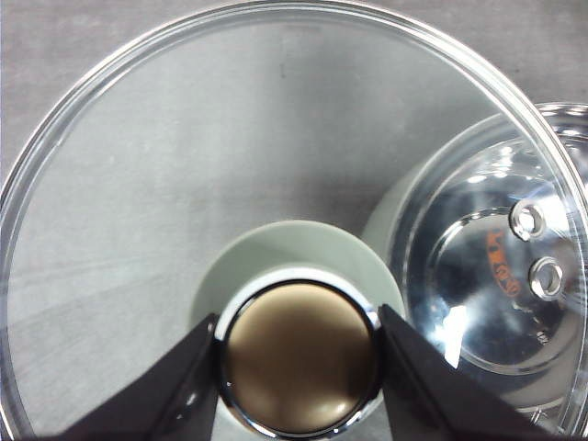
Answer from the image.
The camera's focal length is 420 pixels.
Point (38, 394) is at a depth of 38.3cm.
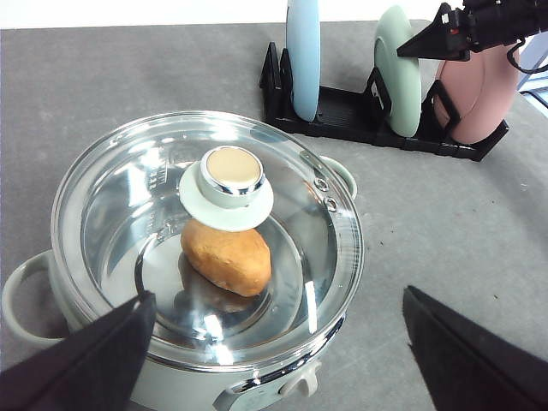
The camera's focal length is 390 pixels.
Point (15, 32) is at a depth of 60.1cm.
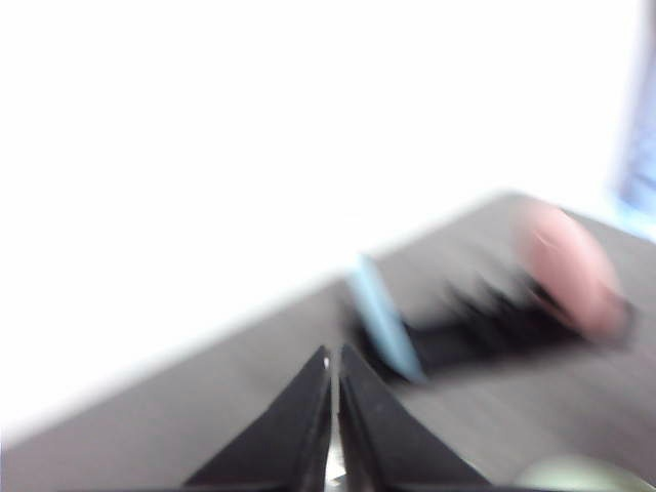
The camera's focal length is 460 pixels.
Point (39, 78) is at a depth of 55.7cm.
